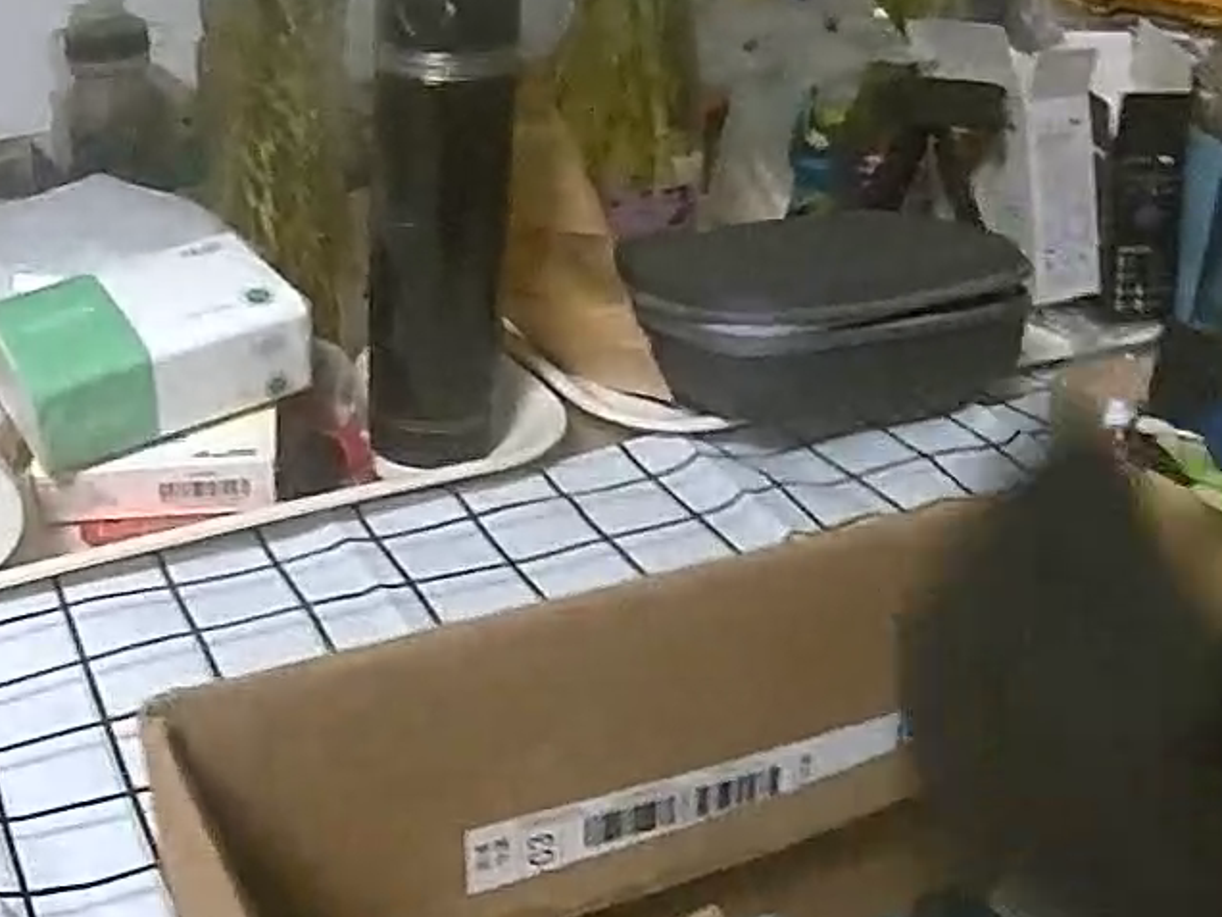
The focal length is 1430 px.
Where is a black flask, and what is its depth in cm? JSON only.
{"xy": [444, 200], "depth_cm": 59.3}
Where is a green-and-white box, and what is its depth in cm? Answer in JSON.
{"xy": [137, 354], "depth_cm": 56.3}
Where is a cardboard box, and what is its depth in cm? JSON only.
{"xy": [531, 739], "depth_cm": 29.3}
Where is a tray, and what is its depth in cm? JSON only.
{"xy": [29, 568], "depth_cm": 54.6}
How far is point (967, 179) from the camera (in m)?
0.83
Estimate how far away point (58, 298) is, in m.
0.59
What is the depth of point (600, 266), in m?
0.67
